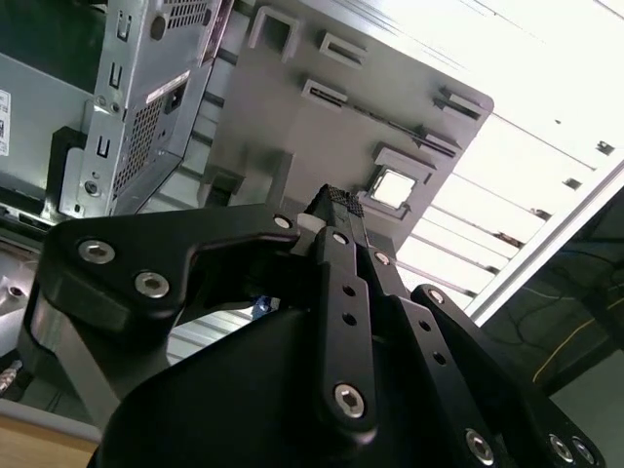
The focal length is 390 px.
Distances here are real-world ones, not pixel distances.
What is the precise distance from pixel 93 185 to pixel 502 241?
387mm

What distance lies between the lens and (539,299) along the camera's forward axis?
59.79 inches

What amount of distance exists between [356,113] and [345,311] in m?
0.28

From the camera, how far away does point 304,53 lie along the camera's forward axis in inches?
12.43

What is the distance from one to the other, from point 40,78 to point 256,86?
175 mm

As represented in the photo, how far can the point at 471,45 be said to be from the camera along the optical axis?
0.31 meters

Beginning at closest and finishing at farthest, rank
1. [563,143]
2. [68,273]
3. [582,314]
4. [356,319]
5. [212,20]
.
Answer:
[68,273]
[356,319]
[212,20]
[563,143]
[582,314]

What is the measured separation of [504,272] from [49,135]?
438 millimetres

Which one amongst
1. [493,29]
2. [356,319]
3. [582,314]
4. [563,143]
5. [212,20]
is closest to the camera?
[356,319]

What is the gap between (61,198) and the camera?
211 millimetres

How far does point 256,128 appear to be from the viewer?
35.2 centimetres

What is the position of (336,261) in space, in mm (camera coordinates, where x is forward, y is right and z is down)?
(112, 8, 9)

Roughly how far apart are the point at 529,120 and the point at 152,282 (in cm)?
37.2

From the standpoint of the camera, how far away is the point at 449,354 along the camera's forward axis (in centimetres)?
9.1

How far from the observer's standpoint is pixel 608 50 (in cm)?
31.2

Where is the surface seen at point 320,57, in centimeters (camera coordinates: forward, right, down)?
(31.7, 0.8, -14.3)

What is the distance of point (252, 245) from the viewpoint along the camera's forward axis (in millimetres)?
104

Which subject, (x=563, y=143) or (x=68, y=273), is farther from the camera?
(x=563, y=143)

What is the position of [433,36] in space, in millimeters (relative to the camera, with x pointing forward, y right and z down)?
(312, 100, -158)

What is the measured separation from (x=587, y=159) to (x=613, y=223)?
116.3 centimetres

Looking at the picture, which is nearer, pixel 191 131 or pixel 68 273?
pixel 68 273

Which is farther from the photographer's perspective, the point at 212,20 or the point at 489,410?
the point at 212,20

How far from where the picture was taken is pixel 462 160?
36.7cm
